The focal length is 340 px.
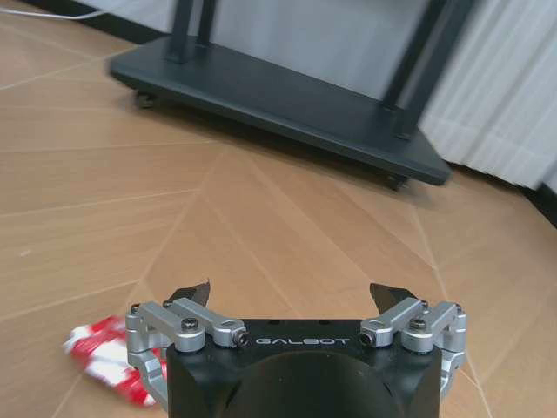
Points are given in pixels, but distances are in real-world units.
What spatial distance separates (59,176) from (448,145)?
2.929 ft

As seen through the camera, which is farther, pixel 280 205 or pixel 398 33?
pixel 398 33

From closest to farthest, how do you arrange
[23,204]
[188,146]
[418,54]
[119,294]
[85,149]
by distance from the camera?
[119,294] < [23,204] < [85,149] < [188,146] < [418,54]

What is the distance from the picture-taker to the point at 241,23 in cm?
93.8

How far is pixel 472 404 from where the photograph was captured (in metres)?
0.325

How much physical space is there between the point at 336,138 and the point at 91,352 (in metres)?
0.505

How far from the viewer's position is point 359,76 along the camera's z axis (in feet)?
3.215

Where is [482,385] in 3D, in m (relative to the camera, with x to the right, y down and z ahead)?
(0.213, 0.178, 0.346)

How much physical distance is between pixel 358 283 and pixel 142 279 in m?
0.261

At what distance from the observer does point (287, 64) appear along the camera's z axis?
0.980 meters

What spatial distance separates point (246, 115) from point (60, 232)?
0.358 m

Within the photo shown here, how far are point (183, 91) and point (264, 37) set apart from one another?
1.530 ft

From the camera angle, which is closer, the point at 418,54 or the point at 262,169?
the point at 262,169

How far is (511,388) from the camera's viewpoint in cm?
35.4

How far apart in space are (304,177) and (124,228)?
1.104ft

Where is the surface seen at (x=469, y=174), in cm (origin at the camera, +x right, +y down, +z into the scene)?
(54.2, -10.5, 94.3)

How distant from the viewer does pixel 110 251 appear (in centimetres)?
35.6

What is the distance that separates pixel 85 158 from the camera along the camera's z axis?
468 millimetres

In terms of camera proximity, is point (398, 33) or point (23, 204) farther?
point (398, 33)

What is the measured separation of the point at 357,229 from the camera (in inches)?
21.16

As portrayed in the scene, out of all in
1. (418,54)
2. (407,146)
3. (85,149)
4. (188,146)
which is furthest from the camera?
(418,54)

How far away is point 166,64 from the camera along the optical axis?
0.660m

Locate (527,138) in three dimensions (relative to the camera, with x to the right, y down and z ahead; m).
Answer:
(0.652, -0.192, 0.870)
